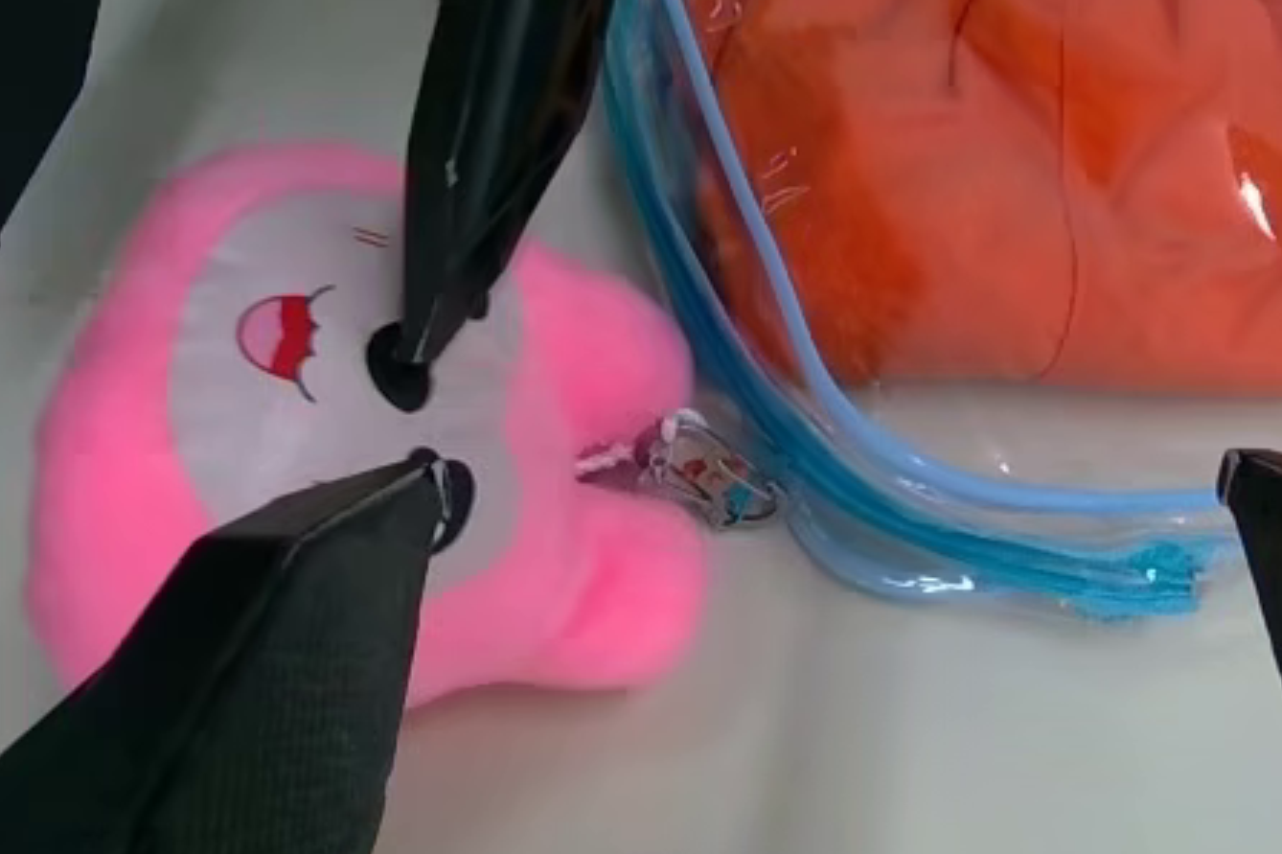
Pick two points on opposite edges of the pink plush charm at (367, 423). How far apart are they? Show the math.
True size ≈ 8.0 cm
Endpoints: (50, 405), (630, 439)
Apparent size = √((630 − 50)² + (439 − 405)²) = 581 px
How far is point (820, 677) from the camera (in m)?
0.189
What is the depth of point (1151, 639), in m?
0.196
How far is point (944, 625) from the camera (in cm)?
19.6
